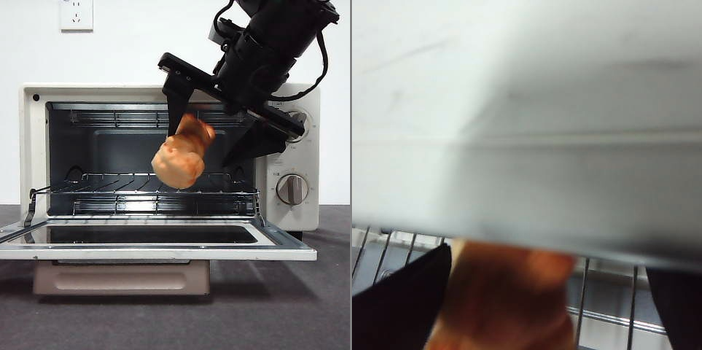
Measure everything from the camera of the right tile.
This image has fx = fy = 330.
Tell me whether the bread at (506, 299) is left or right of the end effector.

Left.

